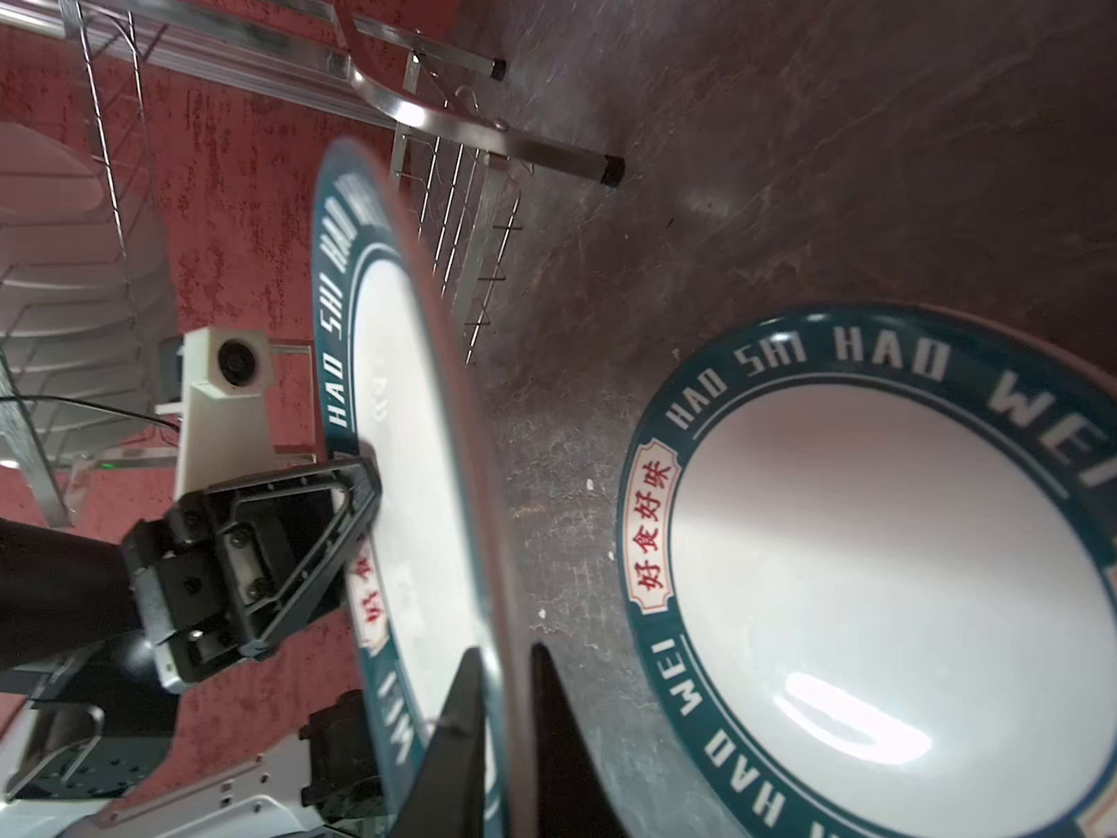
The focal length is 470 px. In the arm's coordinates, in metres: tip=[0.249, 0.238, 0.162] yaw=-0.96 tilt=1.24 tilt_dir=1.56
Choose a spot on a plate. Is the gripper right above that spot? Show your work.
Plate: pixel (895, 533)
Going straight down, the gripper lands at: (892, 597)
Offset right in the picture ≈ 0.002 m
Offset up in the picture ≈ 0.019 m
Picture right, in the arm's axes = (cos(yaw), sin(yaw)) = (cos(-0.96), sin(-0.96)) = (0.574, -0.819)
Picture up, in the arm's axes = (-sin(yaw), cos(yaw)) = (0.819, 0.574)
Move = offset right × picture right + offset up × picture up = 0.002 × (0.574, -0.819) + 0.019 × (0.819, 0.574) = (0.017, 0.009) m
Target = tip + move = (0.249, 0.238) + (0.017, 0.009) = (0.266, 0.247) m
Length of the move = √(0.017² + 0.009²) = 0.019 m
Lined up (within 0.02 m)? 0.019 < 0.02, so yes
